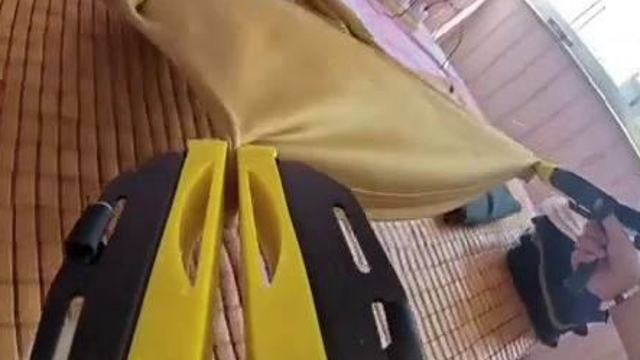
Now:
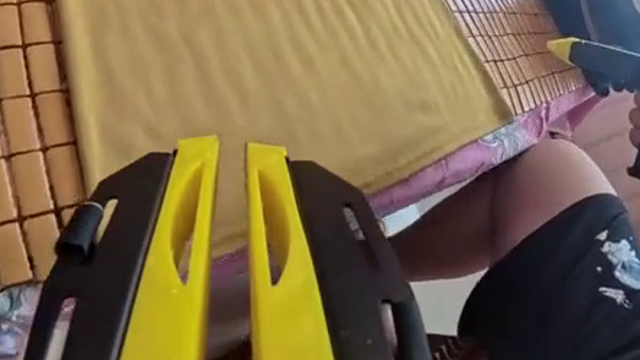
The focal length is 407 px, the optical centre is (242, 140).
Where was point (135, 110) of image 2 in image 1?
out of view
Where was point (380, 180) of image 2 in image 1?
out of view
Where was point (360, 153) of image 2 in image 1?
out of view
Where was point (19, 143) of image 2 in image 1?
out of view
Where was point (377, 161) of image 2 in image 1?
out of view
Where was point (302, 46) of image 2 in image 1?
out of view
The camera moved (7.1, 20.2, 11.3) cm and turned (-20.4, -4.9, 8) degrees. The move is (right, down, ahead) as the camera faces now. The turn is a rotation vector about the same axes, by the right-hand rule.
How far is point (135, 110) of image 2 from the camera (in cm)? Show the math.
Match in image 1: out of view, so can't triangulate
Estimated depth ≈ 28.2 cm
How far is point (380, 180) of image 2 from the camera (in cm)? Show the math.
Match in image 1: out of view, so can't triangulate
Estimated depth ≈ 34.6 cm
